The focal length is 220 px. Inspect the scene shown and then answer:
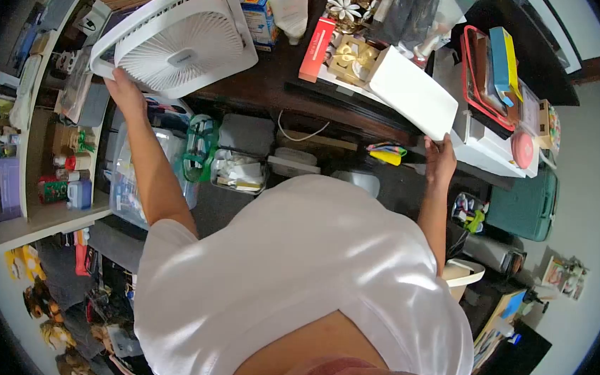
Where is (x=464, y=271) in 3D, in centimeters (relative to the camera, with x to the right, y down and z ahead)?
(97.5, 51.8, 95.2)

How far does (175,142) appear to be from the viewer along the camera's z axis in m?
0.84

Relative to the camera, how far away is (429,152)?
1.396ft

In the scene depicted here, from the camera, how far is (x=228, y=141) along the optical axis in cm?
99.3

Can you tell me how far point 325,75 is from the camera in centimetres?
44.5

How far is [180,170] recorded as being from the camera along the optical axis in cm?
93.7

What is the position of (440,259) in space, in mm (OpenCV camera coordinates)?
(286, 151, 359)

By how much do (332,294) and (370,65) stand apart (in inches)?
17.88

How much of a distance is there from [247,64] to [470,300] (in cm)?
180.9

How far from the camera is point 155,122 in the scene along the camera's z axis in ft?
3.65

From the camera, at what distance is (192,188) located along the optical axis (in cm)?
111.6

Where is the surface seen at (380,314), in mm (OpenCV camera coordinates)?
(72, 116, 164)

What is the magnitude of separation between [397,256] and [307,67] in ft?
1.27

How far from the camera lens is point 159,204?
0.32 metres

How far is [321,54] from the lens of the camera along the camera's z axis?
398mm
